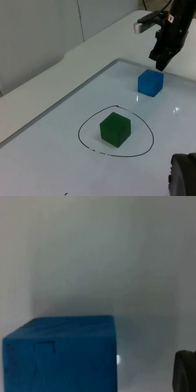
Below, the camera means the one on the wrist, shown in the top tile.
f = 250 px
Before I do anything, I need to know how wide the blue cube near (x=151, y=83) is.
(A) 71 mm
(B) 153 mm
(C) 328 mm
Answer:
(A)
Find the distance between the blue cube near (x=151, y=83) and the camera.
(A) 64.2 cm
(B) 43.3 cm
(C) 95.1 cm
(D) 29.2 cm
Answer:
(A)
